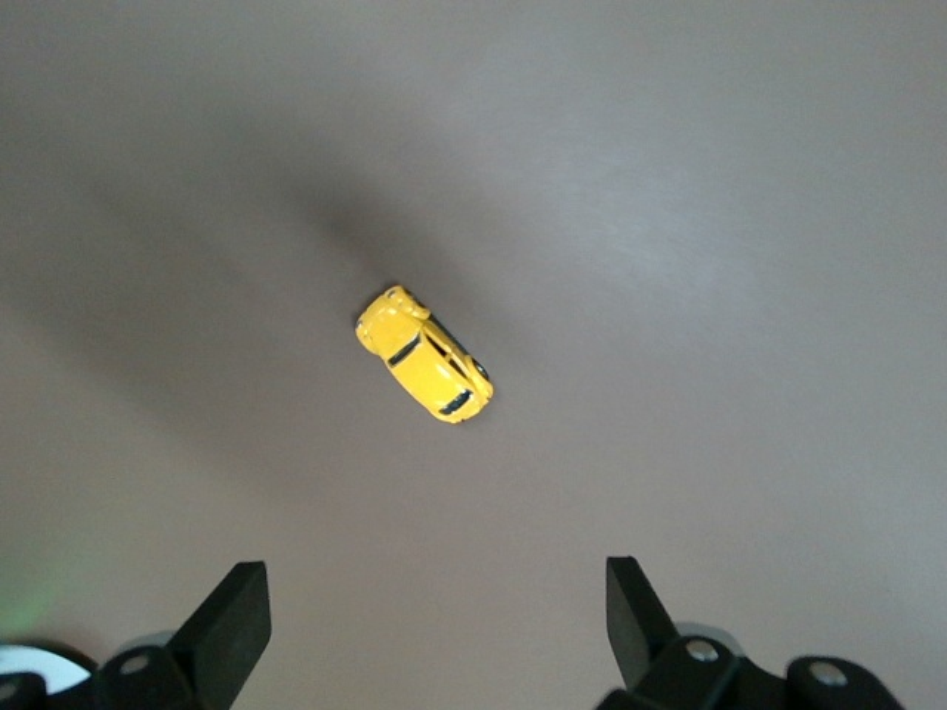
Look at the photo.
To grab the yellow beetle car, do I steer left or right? Left, I think.
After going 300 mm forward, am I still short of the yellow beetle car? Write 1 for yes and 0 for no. 0
